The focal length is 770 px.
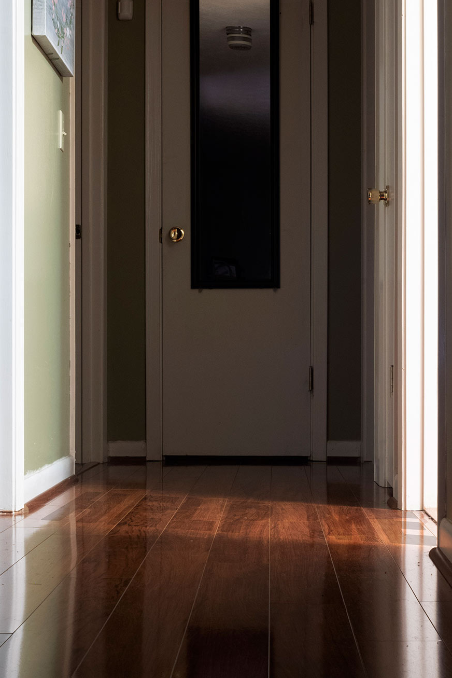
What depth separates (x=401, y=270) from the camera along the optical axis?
7.42 ft

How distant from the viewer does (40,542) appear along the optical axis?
5.74ft

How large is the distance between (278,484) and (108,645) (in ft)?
5.29

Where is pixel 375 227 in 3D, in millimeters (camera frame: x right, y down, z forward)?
(513, -384, 2653)

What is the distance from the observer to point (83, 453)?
323 centimetres

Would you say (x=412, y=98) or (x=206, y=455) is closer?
(x=412, y=98)

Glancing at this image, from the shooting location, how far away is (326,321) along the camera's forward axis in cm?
331

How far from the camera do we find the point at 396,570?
1529mm

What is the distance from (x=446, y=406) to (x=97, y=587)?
0.81 metres

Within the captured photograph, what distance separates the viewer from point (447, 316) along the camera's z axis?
1620 millimetres

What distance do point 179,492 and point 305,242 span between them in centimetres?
135

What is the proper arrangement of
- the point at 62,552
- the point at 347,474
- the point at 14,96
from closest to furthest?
1. the point at 62,552
2. the point at 14,96
3. the point at 347,474

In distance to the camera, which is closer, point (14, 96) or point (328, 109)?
point (14, 96)

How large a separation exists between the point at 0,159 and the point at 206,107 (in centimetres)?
142

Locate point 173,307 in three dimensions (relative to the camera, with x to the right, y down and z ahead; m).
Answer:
(-0.23, -0.14, 3.34)

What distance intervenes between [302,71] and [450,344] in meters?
2.10

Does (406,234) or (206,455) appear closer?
(406,234)

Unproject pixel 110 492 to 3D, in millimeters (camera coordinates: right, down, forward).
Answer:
(-371, 493, 2463)

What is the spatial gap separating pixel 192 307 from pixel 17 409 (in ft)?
4.34

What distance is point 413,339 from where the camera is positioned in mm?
2226

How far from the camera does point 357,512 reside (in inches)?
84.9

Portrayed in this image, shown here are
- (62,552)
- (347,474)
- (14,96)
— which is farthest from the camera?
(347,474)

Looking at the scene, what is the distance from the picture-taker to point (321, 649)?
1.10 meters
